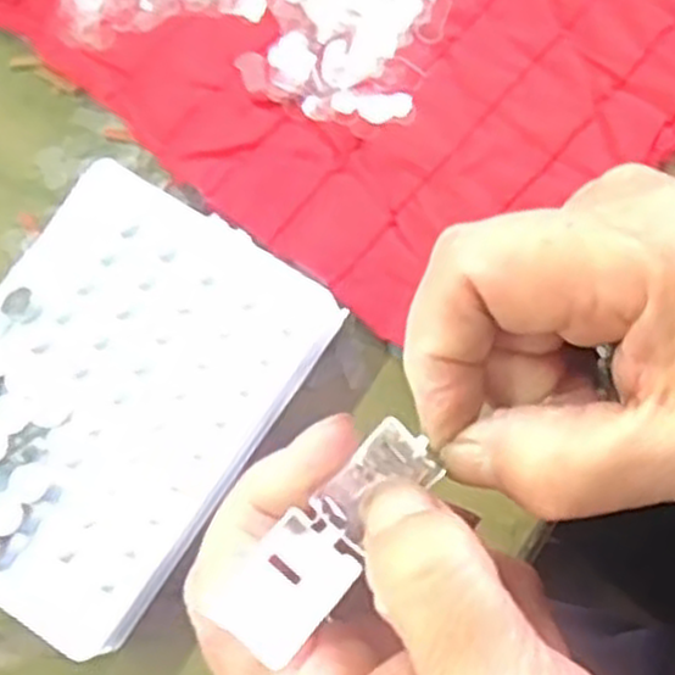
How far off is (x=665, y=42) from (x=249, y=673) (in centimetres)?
25.7

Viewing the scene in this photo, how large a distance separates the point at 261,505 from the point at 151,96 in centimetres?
20.7

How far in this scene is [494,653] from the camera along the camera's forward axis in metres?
0.16

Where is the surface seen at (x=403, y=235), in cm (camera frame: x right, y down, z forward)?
(2.3, -3.4, 31.4)

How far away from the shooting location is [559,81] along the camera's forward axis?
0.32 meters

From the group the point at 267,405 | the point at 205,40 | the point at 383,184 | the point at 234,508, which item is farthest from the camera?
the point at 205,40

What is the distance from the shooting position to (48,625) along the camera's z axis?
27.5 cm

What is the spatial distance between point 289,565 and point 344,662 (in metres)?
0.02

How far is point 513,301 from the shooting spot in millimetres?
179

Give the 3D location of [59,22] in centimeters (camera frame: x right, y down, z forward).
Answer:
(-9.9, -11.3, 36.5)

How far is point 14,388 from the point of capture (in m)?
0.30

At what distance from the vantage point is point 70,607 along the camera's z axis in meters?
0.28

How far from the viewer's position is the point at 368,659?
0.18m

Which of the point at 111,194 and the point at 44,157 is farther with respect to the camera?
the point at 44,157

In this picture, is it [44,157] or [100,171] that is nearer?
[100,171]

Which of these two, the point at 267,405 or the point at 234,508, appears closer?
the point at 234,508

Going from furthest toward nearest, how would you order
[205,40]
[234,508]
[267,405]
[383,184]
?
[205,40] → [383,184] → [267,405] → [234,508]

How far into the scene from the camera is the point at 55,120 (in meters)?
0.36

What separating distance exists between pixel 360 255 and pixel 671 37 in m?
0.13

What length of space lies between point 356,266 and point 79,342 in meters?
0.09

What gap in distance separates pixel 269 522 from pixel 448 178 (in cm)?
16.8

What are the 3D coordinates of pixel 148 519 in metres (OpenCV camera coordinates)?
(-0.056, 0.056, 0.284)

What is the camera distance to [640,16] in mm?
322
